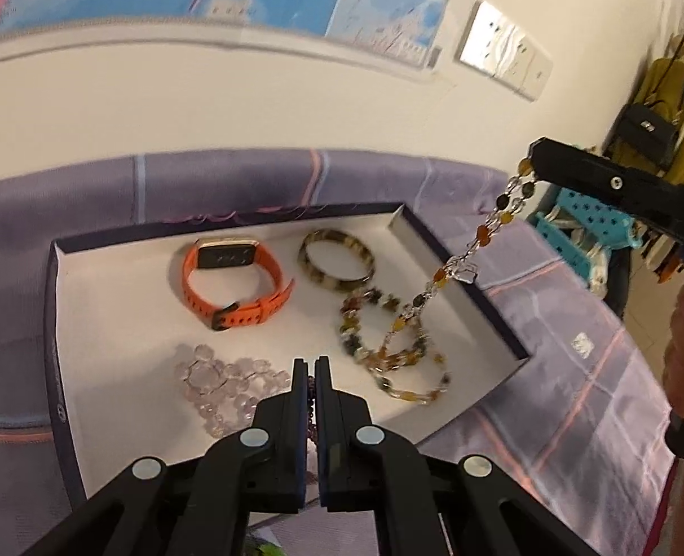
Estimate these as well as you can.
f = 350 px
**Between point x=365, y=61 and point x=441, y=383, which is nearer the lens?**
point x=441, y=383

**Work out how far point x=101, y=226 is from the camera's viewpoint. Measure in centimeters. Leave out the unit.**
22.3

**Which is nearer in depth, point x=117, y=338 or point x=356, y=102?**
point x=117, y=338

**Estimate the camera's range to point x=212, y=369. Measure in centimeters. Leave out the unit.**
17.7

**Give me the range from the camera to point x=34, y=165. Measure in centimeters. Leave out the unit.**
17.6

